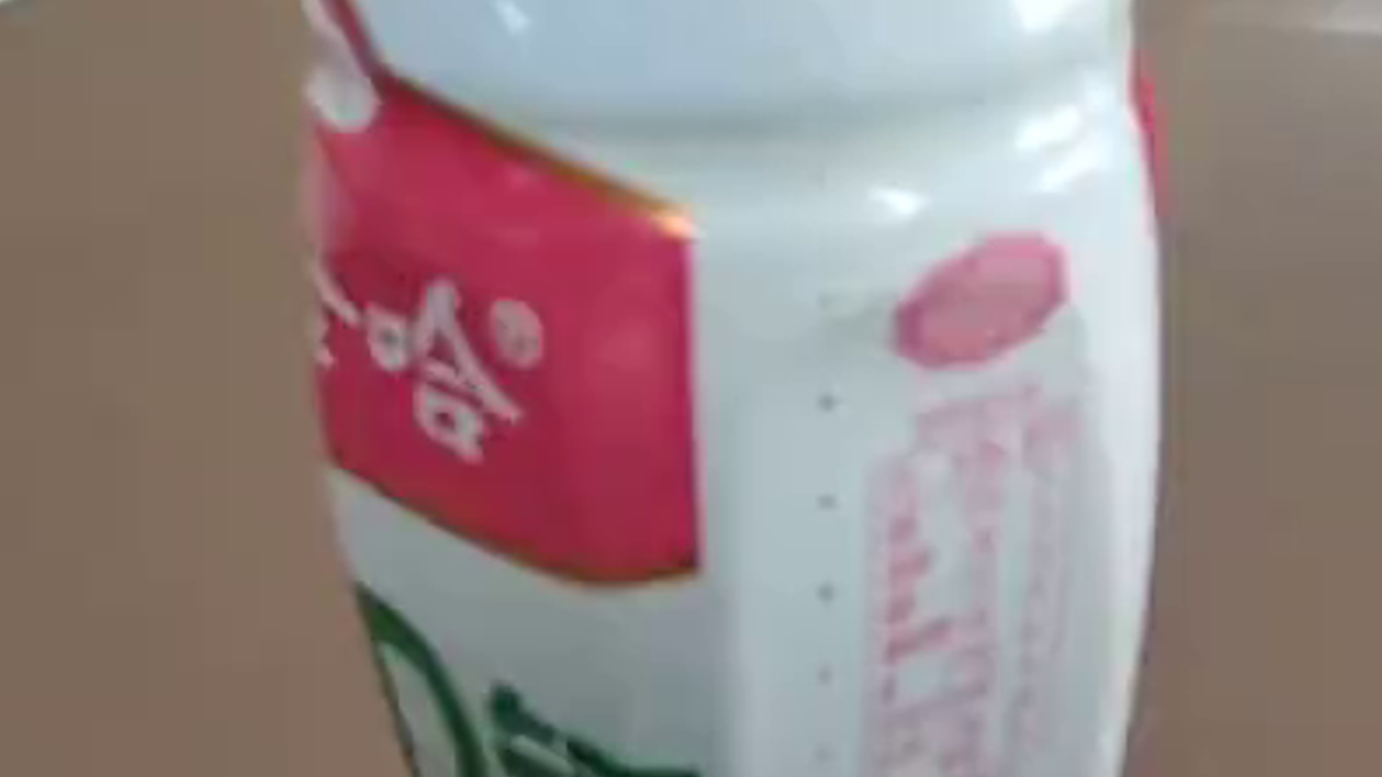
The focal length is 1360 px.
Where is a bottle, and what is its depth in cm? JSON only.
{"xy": [729, 215], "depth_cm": 6.7}
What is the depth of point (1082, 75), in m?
0.073
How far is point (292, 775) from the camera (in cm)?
23.2
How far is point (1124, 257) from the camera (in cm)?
7.8
